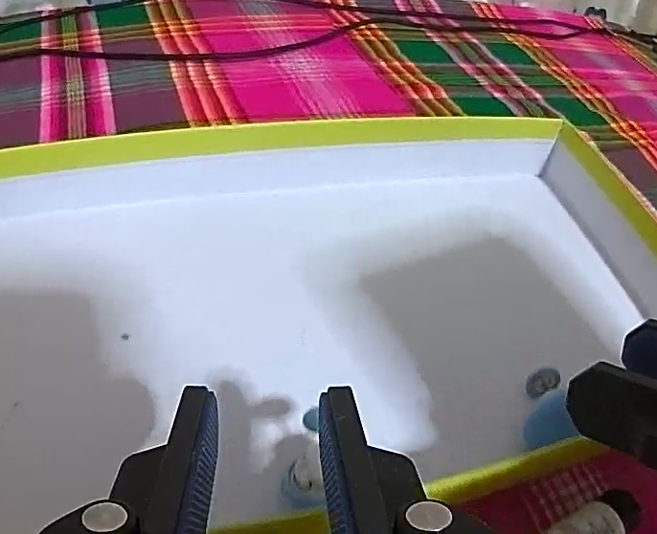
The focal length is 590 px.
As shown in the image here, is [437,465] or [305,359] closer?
[437,465]

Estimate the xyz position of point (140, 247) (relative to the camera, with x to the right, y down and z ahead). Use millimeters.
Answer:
(-72, -7, 218)

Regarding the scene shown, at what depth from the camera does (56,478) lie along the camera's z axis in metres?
0.15

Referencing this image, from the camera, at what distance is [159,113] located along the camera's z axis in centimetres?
29.1

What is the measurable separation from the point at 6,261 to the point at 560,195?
10.11 inches

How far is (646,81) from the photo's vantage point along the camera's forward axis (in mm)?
443

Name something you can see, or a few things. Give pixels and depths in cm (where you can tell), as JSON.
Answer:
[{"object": "black cable", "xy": [279, 39]}, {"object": "blue puff", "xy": [547, 422], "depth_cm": 17.1}]

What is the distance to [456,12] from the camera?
46.0 centimetres

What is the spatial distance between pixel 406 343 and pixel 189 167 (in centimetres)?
11.0

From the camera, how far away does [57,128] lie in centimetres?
27.3

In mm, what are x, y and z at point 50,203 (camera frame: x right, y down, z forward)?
(-112, -26, 220)

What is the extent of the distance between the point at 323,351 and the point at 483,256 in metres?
0.09

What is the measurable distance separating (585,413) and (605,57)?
436 millimetres

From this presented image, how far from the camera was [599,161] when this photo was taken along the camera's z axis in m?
0.26

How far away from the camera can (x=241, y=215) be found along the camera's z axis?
0.24m

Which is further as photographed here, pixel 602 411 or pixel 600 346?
pixel 600 346

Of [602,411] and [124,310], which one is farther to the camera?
[124,310]

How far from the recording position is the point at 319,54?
364mm
